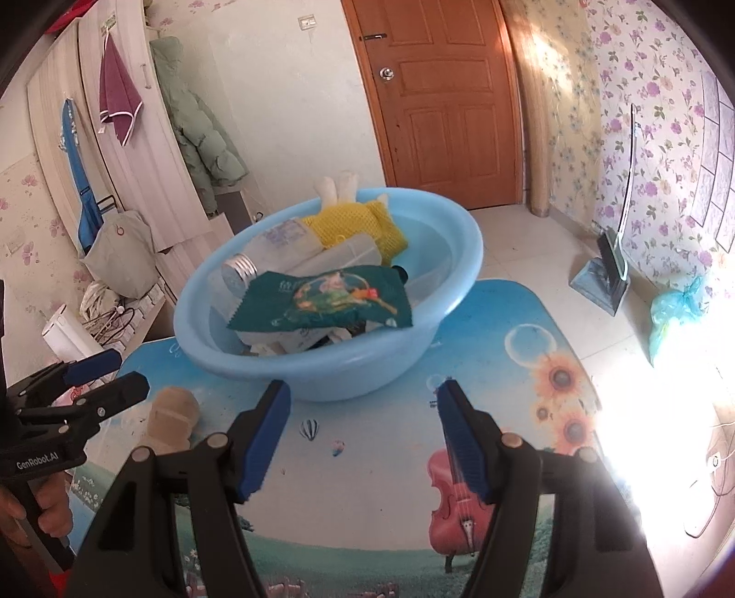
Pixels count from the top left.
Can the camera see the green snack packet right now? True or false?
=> True.
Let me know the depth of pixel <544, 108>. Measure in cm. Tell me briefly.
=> Estimated at 100.0 centimetres.
